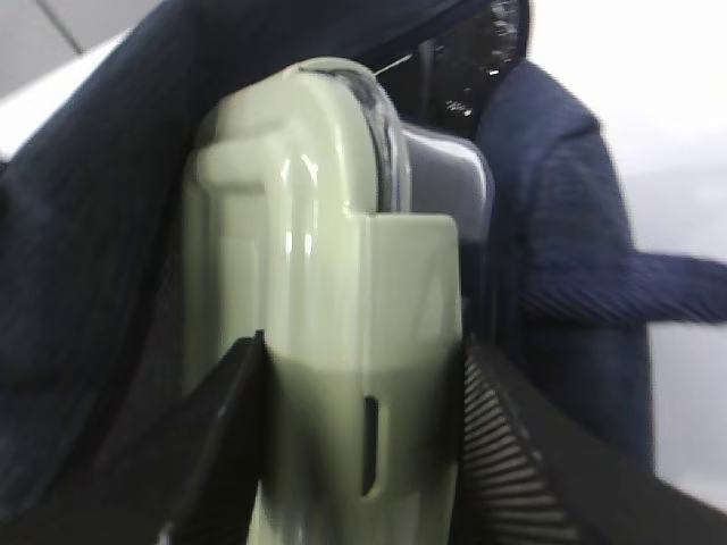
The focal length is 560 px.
Prompt: So how much further back is point (675, 334) than point (440, 308), then in inches? Answer in a sentence.
Response: My estimate is 6.7 inches.

Prompt: Camera-to-point (202, 263) range in inches? Answer in a sentence.
Response: The camera is 5.8 inches from point (202, 263).

Prompt: Which is farther from the spot the photo was taken from, point (607, 118) or point (272, 394)? Answer in a sentence.
Response: My answer is point (607, 118).

Prompt: Let me check the distance from point (272, 394) to point (607, 118). Use inches. Tell me briefly.
Response: Close to 13.0 inches.

Prompt: So how far away from us is point (441, 253) in this picture in inches? Tell me briefly.
Response: Depth: 4.2 inches.

Prompt: Compute the depth of point (437, 305) in camera coordinates. Use inches. Answer in a sentence.
Response: It's roughly 4.2 inches from the lens.

Prompt: What distance is there between point (675, 334) and point (441, 253) in inches? Answer in a sentence.
Response: My estimate is 8.7 inches.

